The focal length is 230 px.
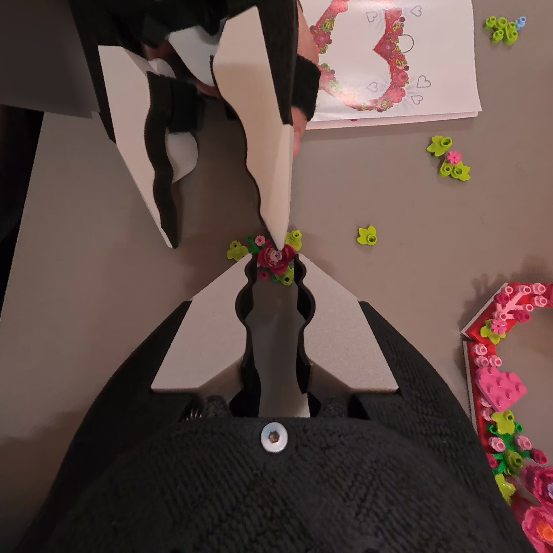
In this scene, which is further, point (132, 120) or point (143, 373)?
point (132, 120)

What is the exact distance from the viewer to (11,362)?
16.5cm

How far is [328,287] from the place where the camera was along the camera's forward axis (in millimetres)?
104

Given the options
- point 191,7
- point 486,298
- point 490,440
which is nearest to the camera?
point 191,7

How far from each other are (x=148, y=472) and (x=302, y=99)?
152mm

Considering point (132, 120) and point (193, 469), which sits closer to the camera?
point (193, 469)

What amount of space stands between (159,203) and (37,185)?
123 millimetres

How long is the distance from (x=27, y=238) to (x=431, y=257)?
0.985ft

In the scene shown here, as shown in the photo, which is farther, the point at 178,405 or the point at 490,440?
the point at 490,440

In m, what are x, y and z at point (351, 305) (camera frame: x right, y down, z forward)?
(0.030, 0.012, 0.093)

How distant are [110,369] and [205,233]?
11.7cm

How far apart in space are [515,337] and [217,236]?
22.3 centimetres

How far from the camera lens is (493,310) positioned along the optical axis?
0.154 metres

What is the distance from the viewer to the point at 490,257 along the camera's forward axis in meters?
0.168

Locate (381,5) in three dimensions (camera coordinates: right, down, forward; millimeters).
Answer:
(84, -218, 187)

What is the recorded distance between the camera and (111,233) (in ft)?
0.571

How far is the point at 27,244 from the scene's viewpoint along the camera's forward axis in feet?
0.569

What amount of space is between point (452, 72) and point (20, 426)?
406 millimetres

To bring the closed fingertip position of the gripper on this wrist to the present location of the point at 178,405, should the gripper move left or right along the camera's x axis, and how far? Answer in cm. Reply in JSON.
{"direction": "left", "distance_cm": 2.5}

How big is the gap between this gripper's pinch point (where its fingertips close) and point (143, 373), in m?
0.103

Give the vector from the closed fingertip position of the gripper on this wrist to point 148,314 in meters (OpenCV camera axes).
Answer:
(-0.092, 0.041, 0.014)

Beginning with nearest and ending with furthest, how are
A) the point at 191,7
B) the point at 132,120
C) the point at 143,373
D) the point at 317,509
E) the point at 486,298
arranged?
the point at 317,509
the point at 143,373
the point at 191,7
the point at 132,120
the point at 486,298

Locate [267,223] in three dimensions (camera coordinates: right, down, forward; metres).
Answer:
(-0.005, -0.029, 0.127)

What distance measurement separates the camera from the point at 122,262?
0.172m

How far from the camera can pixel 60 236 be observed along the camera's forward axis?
0.571 feet

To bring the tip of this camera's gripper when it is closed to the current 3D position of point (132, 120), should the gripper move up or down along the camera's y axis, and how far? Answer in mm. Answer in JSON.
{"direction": "up", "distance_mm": 67}

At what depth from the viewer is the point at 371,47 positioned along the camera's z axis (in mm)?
184
